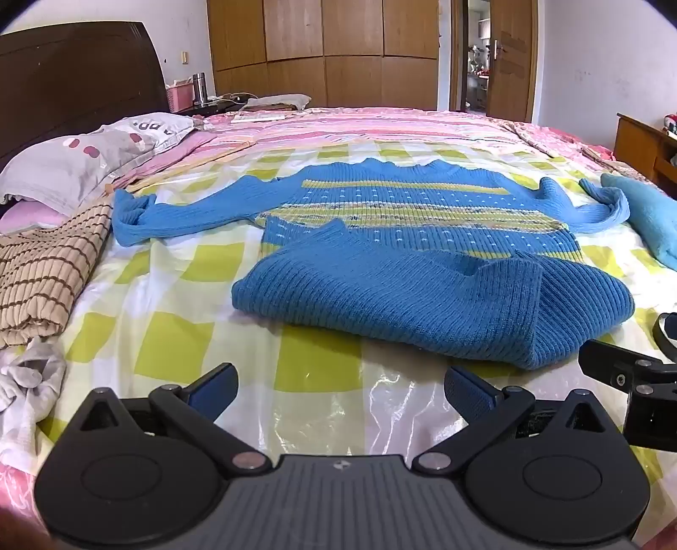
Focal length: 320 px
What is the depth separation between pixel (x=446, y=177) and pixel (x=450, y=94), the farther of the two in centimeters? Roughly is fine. about 178 cm
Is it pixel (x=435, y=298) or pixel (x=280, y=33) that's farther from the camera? pixel (x=280, y=33)
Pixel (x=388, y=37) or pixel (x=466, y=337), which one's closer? pixel (x=466, y=337)
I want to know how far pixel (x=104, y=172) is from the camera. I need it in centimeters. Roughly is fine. about 45 cm
